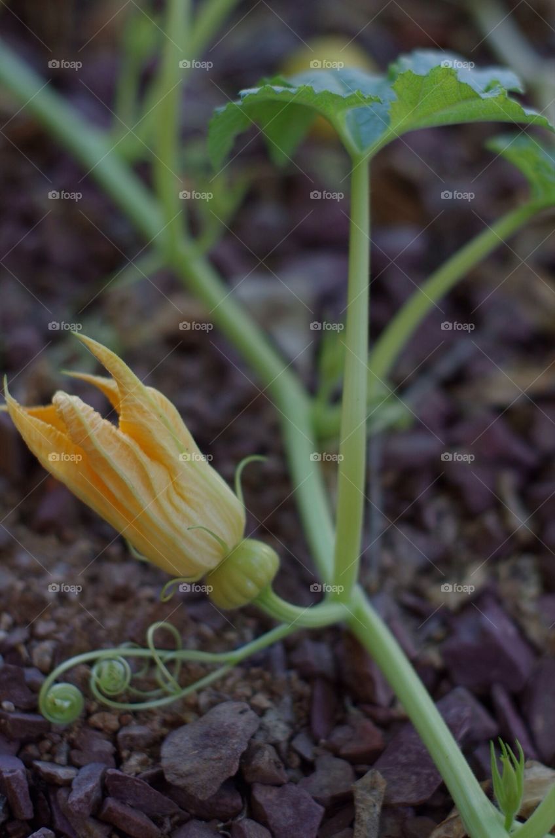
Let me know the depth of the small green bud at 508,781.

0.263 m

Give me the depth of the green stem at 354,391.

0.287 m

What's the distance to the brown rock at 209,748 from the camera position?

0.280 m

Guess how far the point at 150,709 is from the lens.

0.295 m

depth of the point at 81,718

0.290 m

